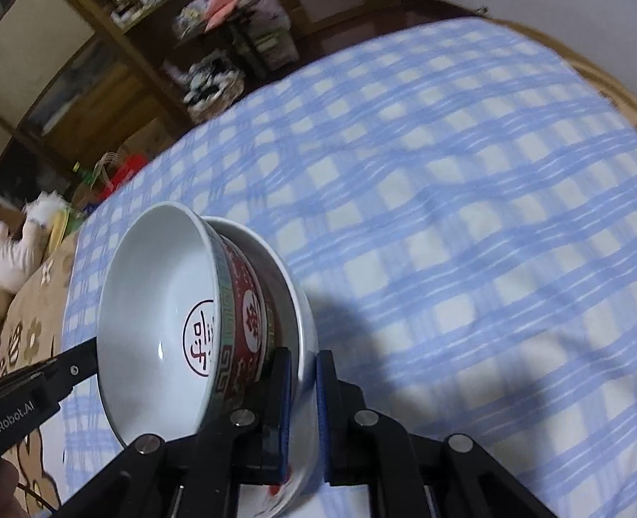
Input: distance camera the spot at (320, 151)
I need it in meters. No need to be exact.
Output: Approximately 0.31 m
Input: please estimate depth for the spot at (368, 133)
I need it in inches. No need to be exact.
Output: Approximately 12 in
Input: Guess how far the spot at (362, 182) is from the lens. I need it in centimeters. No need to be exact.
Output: Approximately 27 cm
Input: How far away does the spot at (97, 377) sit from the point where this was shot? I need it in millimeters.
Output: Approximately 133 mm
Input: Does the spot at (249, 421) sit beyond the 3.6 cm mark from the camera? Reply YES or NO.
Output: YES
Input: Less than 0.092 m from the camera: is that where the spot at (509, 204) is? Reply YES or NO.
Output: NO
